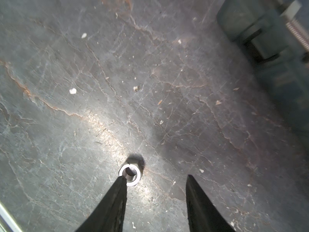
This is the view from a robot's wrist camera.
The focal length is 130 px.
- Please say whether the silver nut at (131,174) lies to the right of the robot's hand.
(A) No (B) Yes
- A
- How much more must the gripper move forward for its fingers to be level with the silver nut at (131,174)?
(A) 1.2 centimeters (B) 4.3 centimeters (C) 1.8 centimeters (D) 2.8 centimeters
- B
